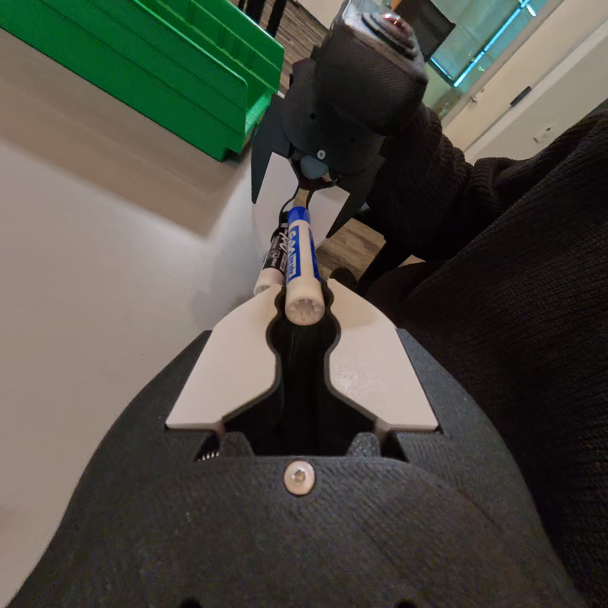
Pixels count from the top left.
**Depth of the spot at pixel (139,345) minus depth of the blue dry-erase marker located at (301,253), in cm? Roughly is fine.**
5

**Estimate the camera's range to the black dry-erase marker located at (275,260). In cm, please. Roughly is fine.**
18

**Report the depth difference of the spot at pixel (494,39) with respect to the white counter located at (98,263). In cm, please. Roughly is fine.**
346

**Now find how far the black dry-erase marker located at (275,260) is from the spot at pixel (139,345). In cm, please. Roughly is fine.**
12

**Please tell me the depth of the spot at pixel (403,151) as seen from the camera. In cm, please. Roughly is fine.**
27

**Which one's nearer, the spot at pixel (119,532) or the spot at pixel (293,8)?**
spot at pixel (119,532)

